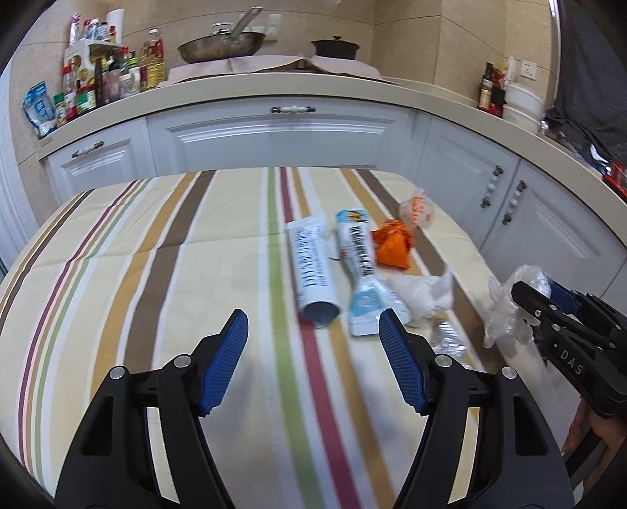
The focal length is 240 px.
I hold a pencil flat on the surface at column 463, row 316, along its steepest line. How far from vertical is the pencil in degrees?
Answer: About 90°
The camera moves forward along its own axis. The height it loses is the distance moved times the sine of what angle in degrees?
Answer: About 41°
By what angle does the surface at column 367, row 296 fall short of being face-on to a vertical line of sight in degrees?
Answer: About 53°
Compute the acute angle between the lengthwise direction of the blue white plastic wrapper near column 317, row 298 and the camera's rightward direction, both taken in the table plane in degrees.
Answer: About 81°
